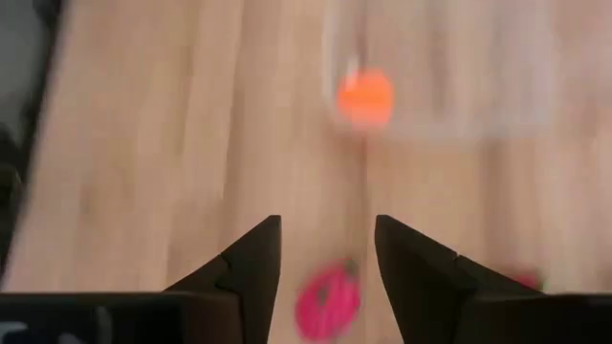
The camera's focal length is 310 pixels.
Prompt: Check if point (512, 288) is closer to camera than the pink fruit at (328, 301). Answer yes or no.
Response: Yes.

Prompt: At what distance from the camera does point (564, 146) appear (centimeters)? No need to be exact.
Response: 31 cm.

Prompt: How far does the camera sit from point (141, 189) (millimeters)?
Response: 304 mm.

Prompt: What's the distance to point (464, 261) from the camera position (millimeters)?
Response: 72 mm.

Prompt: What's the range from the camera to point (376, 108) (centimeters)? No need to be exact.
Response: 27 cm.

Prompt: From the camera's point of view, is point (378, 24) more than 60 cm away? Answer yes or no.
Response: No.

